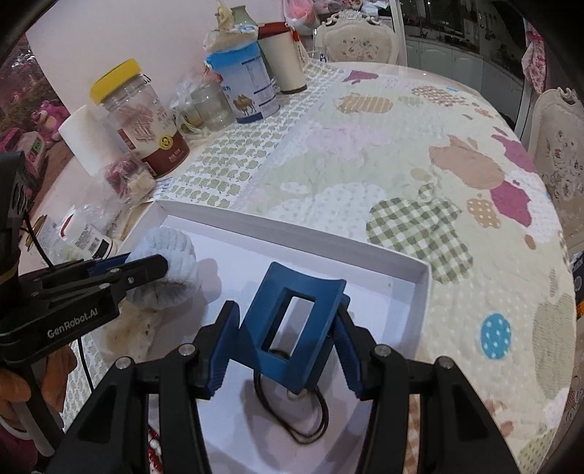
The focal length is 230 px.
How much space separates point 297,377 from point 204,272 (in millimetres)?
163

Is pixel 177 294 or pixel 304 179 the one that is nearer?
pixel 177 294

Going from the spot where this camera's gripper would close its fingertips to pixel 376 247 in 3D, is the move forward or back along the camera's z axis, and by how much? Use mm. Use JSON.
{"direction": "forward", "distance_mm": 27}

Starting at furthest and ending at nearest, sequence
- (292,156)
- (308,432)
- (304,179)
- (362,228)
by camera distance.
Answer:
1. (292,156)
2. (304,179)
3. (362,228)
4. (308,432)

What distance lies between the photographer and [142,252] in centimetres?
15.6

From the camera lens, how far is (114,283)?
0.103 meters

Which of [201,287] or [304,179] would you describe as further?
[304,179]

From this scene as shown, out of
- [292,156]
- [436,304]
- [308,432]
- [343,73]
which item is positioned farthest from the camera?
[343,73]

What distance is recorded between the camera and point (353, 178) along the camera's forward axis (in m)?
0.244

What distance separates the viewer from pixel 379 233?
198mm

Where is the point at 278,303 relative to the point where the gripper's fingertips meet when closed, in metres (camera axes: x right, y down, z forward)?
(-0.003, -0.007, -0.009)

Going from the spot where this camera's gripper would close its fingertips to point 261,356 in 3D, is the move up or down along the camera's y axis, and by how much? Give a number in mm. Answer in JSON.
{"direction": "down", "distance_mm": 20}

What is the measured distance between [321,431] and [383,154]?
308 mm

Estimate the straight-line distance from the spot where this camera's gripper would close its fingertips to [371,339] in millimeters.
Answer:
59

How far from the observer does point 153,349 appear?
0.189 metres

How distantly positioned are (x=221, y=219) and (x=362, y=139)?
8.87 inches

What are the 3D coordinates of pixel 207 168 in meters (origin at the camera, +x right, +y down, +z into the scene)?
(-0.125, -0.136, 0.344)

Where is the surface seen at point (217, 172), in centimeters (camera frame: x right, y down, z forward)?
(-10.1, -12.1, 32.7)

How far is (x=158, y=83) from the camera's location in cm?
39.5

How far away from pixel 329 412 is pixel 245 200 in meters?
0.242

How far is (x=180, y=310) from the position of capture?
0.208 meters

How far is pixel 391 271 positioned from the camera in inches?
6.54

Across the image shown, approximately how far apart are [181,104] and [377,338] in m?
0.581

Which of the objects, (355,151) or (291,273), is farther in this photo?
(355,151)

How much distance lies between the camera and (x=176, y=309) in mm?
210

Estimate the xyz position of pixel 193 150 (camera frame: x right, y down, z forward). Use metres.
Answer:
(-0.187, -0.210, 0.414)

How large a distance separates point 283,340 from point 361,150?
25.2cm
